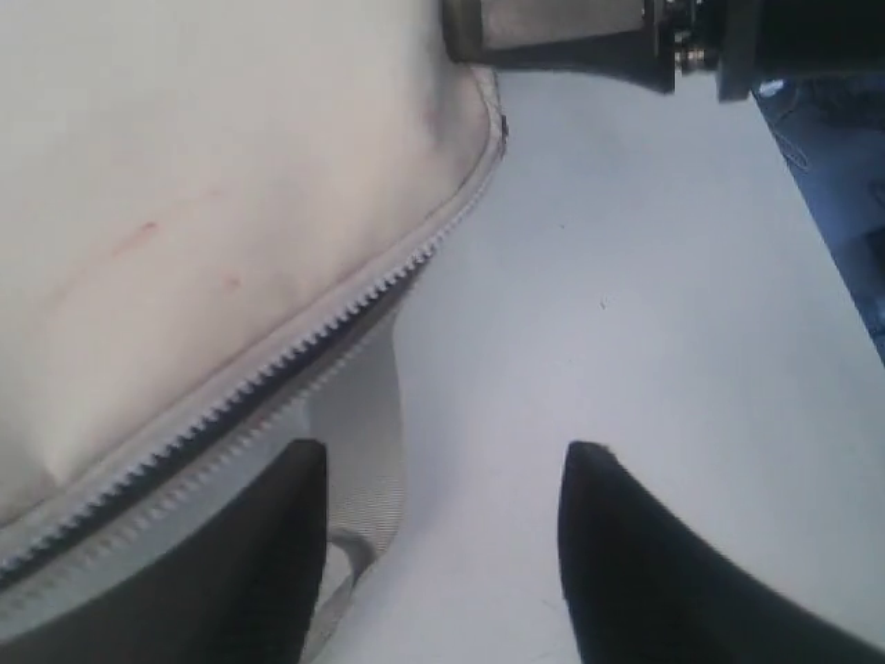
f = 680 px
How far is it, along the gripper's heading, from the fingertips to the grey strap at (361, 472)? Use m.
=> 0.153
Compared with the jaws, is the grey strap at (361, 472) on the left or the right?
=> left
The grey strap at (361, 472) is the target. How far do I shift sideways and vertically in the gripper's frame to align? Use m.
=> 0.036 to the left / 0.104 down
